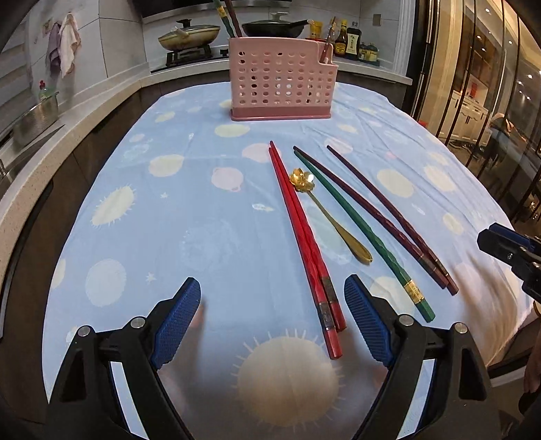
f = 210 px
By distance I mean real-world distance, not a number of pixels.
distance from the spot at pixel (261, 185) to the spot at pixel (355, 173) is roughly 11.4 centimetres
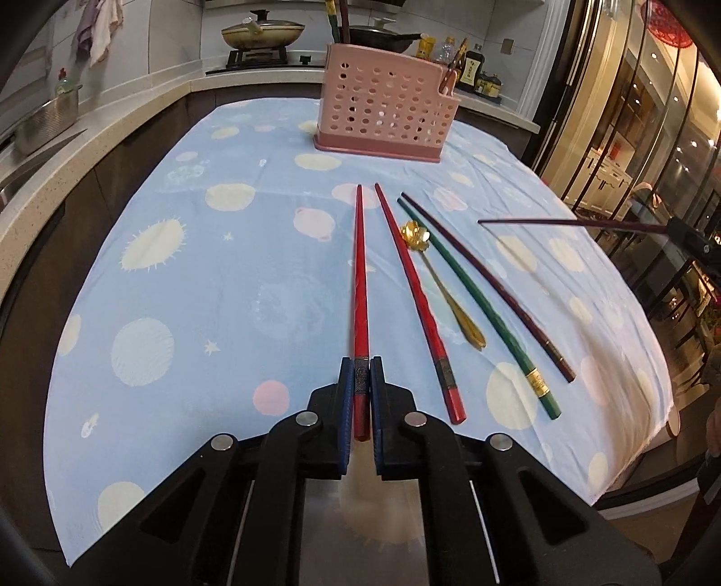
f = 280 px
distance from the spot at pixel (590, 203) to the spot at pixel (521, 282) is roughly 360.9 centimetres
